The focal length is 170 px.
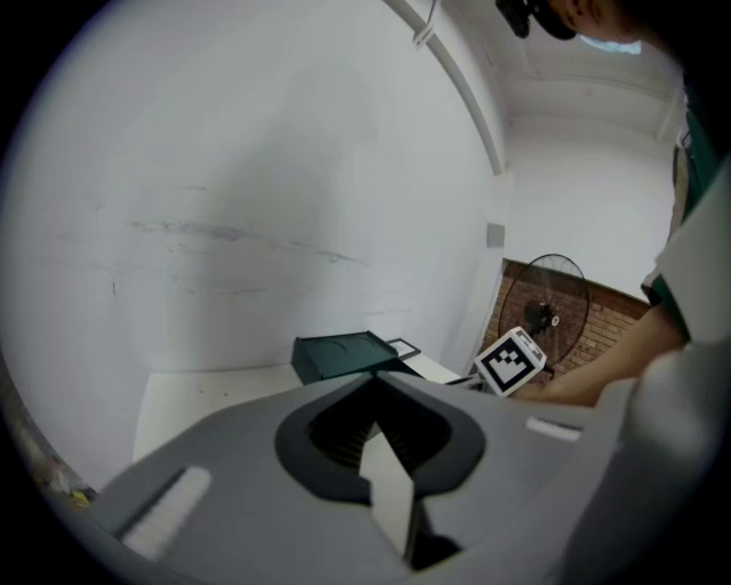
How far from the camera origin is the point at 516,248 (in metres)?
1.14

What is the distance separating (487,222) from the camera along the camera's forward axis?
1.18 m

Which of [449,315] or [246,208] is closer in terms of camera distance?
[246,208]

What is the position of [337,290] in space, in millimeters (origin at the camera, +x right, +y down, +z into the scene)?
(-75, -3, 438)

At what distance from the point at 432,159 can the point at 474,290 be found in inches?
45.98

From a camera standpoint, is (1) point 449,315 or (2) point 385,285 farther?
(1) point 449,315

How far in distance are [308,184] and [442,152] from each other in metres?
0.62

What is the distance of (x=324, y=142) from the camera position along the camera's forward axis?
0.30 metres

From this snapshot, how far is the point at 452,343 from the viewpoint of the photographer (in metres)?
1.34

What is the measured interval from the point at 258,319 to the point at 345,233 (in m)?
0.28

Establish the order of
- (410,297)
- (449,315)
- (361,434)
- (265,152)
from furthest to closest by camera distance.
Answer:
(449,315) > (410,297) > (265,152) > (361,434)

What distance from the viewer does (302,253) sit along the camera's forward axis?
35.2 centimetres

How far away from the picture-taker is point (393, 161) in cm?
43.2

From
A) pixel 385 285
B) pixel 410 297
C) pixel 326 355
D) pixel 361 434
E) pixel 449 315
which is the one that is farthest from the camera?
pixel 449 315

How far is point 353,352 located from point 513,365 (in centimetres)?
34.1

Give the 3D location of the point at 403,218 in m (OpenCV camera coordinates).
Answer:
(0.120, -0.238, 0.528)

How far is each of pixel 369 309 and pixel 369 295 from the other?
46 mm

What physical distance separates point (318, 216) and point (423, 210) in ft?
1.36

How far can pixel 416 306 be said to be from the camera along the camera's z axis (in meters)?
0.73

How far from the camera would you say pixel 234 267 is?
27.1 centimetres

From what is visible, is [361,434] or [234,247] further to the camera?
[234,247]

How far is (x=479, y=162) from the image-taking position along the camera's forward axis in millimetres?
851

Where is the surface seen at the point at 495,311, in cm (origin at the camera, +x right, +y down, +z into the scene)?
(119.2, 18.2, 138.1)
